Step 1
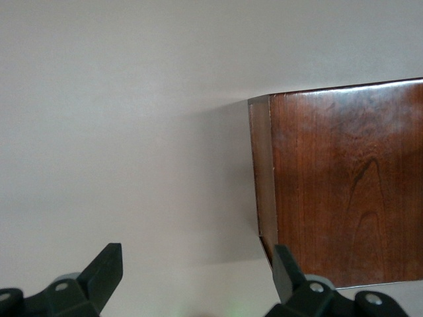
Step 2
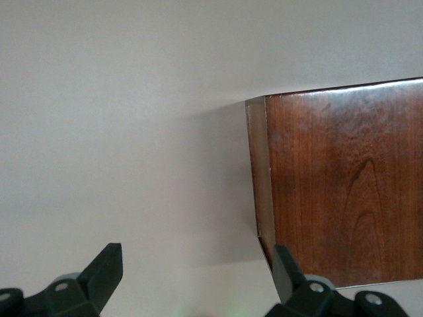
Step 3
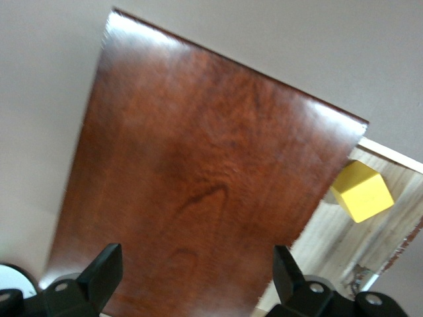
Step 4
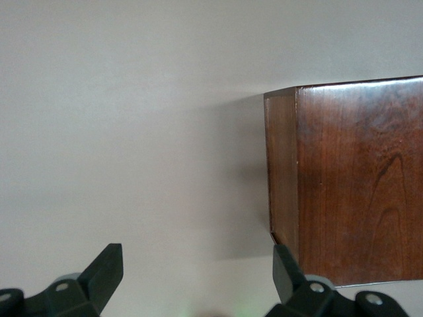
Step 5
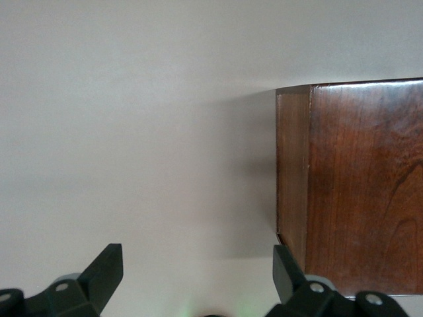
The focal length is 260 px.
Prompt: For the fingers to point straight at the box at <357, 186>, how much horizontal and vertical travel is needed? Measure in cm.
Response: Right: 22.0 cm; up: 0.8 cm.

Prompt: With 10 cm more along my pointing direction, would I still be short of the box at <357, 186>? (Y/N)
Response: Y.

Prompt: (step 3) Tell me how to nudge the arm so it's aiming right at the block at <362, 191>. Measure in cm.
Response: Right: 18.5 cm; up: 1.5 cm.

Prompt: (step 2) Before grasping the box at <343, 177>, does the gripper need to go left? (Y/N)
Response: N.

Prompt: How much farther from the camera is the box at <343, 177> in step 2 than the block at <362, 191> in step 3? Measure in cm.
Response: 10.8 cm.

